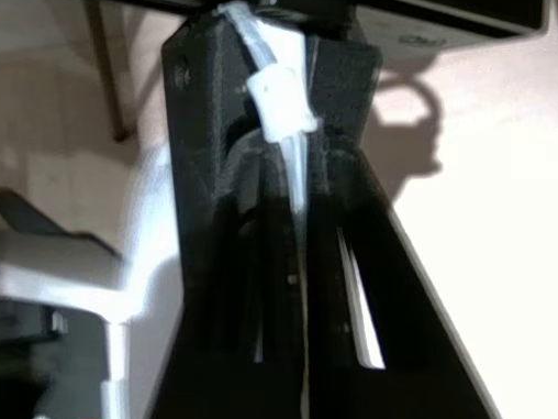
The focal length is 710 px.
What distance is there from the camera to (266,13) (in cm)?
12.7

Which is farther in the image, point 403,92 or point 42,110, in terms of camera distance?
point 42,110

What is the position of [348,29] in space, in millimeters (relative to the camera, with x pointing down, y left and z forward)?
(-36, -13, 138)

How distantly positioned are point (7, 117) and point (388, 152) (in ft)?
3.23

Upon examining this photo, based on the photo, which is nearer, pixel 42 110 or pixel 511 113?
pixel 511 113

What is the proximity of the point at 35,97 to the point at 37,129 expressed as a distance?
5.9 cm

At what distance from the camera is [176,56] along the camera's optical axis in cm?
13.4

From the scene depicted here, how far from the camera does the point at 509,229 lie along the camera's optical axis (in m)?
0.33

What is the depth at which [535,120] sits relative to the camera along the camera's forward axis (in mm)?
342

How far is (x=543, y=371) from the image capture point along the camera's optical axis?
1.035 ft

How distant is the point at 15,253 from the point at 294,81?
800 mm

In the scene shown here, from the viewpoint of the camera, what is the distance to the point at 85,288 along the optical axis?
2.749 ft

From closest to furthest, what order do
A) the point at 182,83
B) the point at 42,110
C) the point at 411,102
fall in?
the point at 182,83 < the point at 411,102 < the point at 42,110

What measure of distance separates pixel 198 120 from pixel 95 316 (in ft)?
2.46

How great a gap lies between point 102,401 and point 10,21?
2.406 feet

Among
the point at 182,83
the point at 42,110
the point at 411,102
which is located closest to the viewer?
the point at 182,83

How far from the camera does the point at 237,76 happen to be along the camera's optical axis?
12.5 cm

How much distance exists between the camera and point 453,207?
0.33m

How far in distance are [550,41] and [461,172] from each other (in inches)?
3.26

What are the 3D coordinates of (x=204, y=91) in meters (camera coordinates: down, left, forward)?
(-0.022, 0.014, 0.127)

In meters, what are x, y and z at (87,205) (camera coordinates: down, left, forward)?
(-0.009, 0.311, 1.125)

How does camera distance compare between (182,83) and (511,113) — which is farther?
(511,113)

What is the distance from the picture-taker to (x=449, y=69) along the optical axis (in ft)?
1.13
